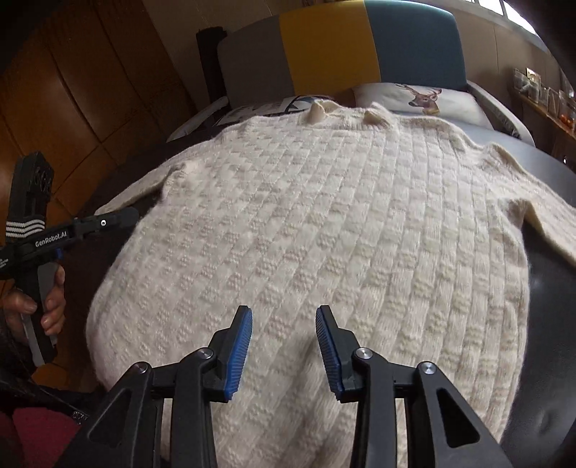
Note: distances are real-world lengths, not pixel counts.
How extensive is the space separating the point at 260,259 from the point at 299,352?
80 mm

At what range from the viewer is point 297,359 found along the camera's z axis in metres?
0.123

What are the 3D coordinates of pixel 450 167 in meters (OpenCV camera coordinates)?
(0.192, -0.097, 0.187)

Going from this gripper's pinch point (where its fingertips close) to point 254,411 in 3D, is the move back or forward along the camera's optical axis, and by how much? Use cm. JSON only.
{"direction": "back", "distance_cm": 2.2}

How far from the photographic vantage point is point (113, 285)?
0.681 ft

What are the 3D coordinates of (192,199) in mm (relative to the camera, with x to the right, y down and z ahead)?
(-114, -66, 258)

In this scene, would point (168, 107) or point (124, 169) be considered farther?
point (168, 107)

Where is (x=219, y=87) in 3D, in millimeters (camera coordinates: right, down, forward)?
(-342, -879, 911)

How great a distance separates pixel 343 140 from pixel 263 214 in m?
0.162

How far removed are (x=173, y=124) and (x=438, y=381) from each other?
5.475ft

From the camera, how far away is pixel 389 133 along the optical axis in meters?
0.253

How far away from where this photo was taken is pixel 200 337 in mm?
146

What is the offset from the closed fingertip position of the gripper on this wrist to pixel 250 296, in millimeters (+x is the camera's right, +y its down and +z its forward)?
(-25, -4, 29)

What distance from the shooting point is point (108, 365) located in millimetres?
144

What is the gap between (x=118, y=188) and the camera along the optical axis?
1.754 feet

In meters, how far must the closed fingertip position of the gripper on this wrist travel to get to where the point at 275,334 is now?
0.019

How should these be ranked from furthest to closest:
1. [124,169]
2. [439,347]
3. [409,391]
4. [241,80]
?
[241,80] → [124,169] → [439,347] → [409,391]

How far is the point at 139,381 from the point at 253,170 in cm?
25.6

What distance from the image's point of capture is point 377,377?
63mm

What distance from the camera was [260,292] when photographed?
0.519 feet

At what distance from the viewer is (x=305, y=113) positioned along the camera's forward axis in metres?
0.335

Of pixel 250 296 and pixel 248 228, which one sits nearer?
pixel 250 296

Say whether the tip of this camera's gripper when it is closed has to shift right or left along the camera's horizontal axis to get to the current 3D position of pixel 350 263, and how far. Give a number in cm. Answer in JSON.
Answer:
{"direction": "right", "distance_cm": 4.7}

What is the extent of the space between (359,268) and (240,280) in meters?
0.089

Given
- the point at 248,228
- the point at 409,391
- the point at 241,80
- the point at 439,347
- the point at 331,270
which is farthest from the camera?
the point at 241,80

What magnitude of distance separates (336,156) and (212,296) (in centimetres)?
20.7
